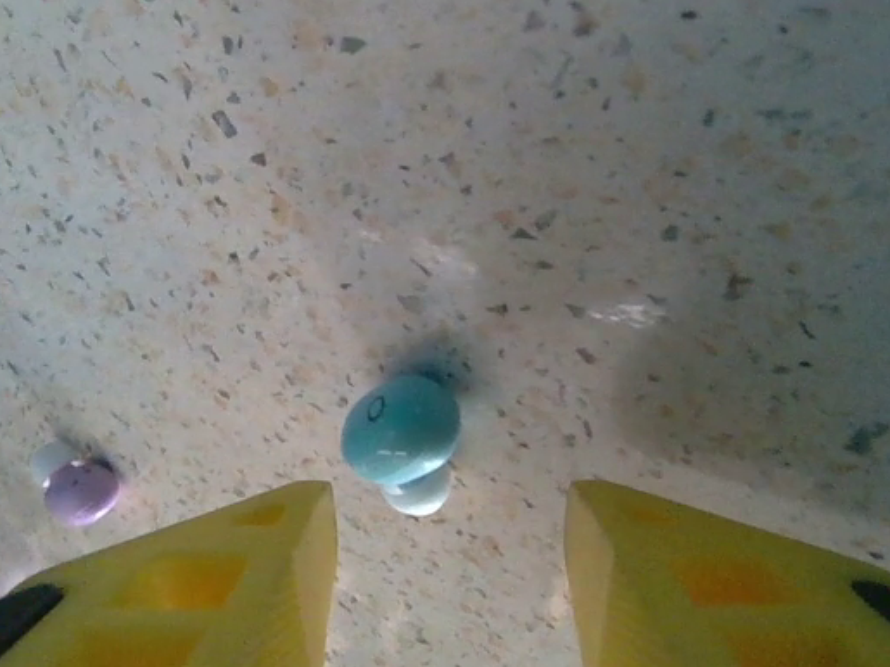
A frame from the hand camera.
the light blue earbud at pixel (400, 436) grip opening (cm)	1.8
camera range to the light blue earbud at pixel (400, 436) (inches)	4.0
